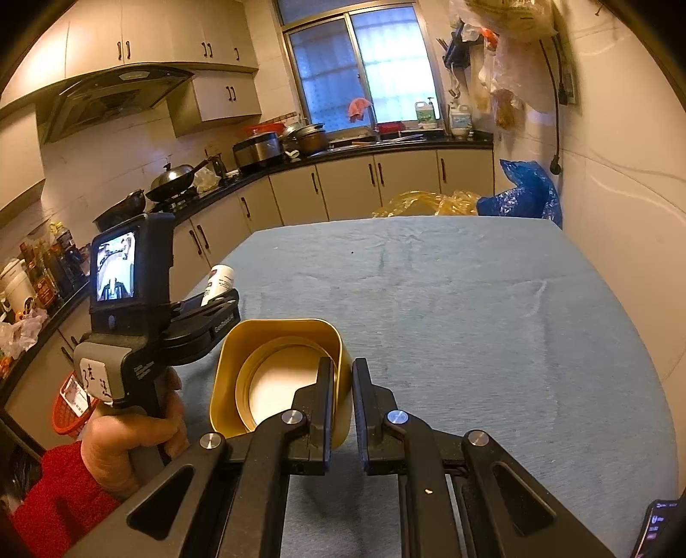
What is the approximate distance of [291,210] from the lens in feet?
5.690

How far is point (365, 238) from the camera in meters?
0.464

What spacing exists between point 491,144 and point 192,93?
1.854 m

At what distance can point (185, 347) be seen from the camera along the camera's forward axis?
0.456 ft

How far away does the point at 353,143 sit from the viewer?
1580 millimetres

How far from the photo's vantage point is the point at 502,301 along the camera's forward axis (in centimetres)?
26.6

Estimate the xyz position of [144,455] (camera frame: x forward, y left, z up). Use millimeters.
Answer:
(114, 128, -105)

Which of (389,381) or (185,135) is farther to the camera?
(185,135)

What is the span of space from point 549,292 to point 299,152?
2045mm

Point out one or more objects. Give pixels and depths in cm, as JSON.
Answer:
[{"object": "gold tin", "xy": [275, 369], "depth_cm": 13.3}]

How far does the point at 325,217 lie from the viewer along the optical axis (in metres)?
1.705

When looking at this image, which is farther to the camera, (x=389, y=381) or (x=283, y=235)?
(x=283, y=235)

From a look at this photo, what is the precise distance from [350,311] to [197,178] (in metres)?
1.635

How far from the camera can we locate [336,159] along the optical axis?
1.440 m

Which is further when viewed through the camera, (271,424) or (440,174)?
(440,174)

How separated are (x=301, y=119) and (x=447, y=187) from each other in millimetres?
1324

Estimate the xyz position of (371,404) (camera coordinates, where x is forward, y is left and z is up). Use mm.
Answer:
(81, -11, -36)

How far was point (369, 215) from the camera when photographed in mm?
1608
